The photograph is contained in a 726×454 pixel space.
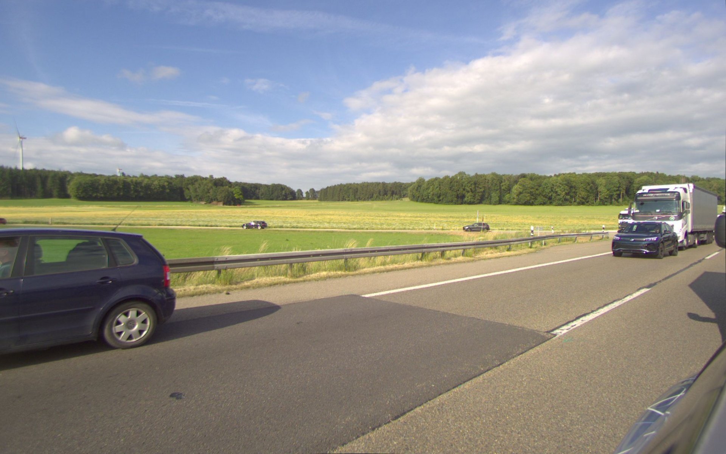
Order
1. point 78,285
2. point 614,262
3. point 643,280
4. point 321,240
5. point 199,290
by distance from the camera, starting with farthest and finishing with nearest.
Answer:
point 321,240 → point 614,262 → point 643,280 → point 199,290 → point 78,285

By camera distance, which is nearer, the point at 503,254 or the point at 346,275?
the point at 346,275

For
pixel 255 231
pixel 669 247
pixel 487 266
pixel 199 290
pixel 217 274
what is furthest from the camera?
pixel 255 231

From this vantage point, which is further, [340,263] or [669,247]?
[669,247]

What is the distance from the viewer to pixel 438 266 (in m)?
13.1

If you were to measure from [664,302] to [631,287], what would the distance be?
1884 millimetres

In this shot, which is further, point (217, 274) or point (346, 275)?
point (346, 275)

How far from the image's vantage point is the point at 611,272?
11.5 m

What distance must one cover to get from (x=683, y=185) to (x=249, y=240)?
1654 inches

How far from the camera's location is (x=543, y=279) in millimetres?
10228

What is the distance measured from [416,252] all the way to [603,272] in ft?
19.7

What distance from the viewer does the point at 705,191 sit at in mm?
25478

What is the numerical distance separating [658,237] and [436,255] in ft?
33.5

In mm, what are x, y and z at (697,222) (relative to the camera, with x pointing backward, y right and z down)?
(-23306, 21098, -4)

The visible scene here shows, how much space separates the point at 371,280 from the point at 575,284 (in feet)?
16.6

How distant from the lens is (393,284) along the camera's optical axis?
9.34 meters

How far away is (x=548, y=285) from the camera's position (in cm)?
927

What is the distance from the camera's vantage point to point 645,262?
1463cm

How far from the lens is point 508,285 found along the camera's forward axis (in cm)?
911

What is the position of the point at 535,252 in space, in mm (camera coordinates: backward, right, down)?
(-19801, 9331, 1497)

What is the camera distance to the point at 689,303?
7.09 metres

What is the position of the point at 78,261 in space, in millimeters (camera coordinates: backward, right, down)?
(-4782, -3563, 483)

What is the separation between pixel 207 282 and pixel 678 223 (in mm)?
25265
